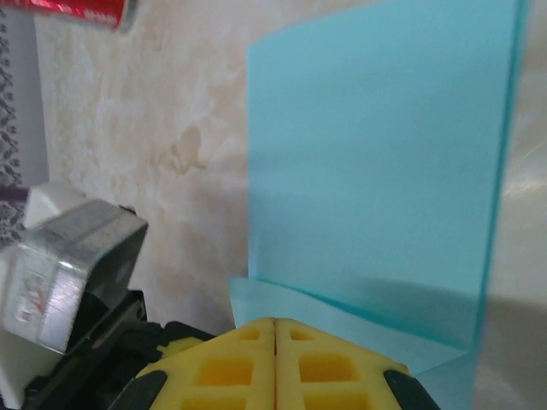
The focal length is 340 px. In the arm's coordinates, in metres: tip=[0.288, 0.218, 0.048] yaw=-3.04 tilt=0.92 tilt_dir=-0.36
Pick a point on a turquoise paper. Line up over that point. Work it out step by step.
Turquoise paper: at (380, 102)
Where the gripper would land: (359, 301)
Offset right in the picture ~ 0.007 m
Offset up in the picture ~ 0.068 m
Picture right, in the arm's axes = (cos(yaw), sin(yaw)) = (cos(-3.04), sin(-3.04)) = (-0.995, -0.101)
Picture up, in the arm's axes = (-sin(yaw), cos(yaw)) = (0.101, -0.995)
Move = offset right * picture right + offset up * picture up = 0.007 * (-0.995, -0.101) + 0.068 * (0.101, -0.995) = (0.000, -0.068) m
Goal = tip + move = (0.288, 0.218) + (0.000, -0.068) = (0.288, 0.150) m
Distance to move = sqrt(0.000**2 + (-0.068)**2) = 0.068 m
Already lined up (within 0.02 m)? 0.068 >= 0.02, so no
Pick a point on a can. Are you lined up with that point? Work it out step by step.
Can: at (114, 14)
Where the gripper would land: (359, 301)
Offset right in the picture ~ -0.196 m
Offset up in the picture ~ 0.161 m
Picture right, in the arm's axes = (cos(yaw), sin(yaw)) = (cos(-3.04), sin(-3.04)) = (-0.995, -0.101)
Picture up, in the arm's axes = (-sin(yaw), cos(yaw)) = (0.101, -0.995)
Move = offset right * picture right + offset up * picture up = -0.196 * (-0.995, -0.101) + 0.161 * (0.101, -0.995) = (0.211, -0.140) m
Goal = tip + move = (0.288, 0.218) + (0.211, -0.140) = (0.499, 0.078) m
Distance to move = sqrt(0.211**2 + (-0.140)**2) = 0.253 m
Lined up (within 0.02 m)? 0.253 >= 0.02, so no
